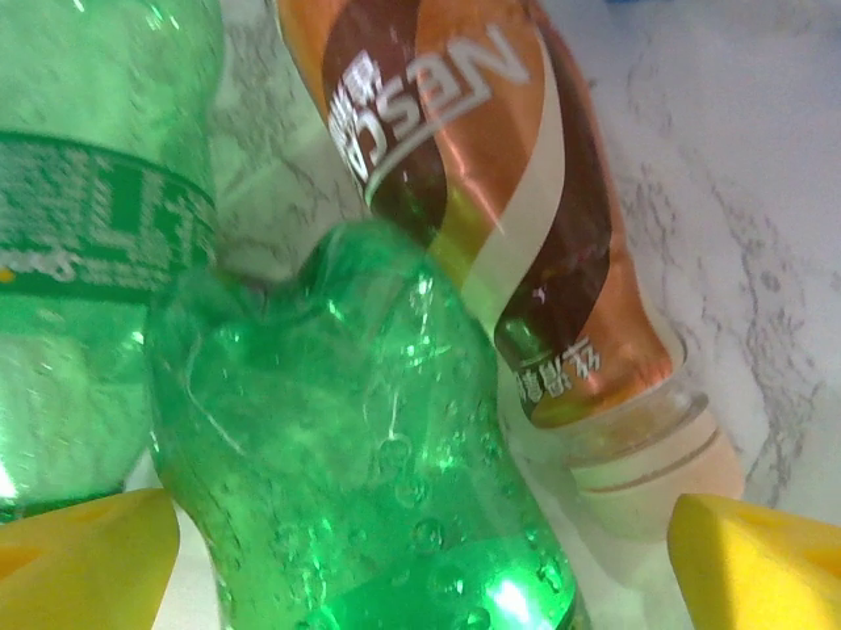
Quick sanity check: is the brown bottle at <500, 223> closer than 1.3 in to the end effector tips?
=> nope
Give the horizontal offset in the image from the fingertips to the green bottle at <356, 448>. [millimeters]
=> 11 mm left.
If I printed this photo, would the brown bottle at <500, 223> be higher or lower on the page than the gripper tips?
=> Higher.
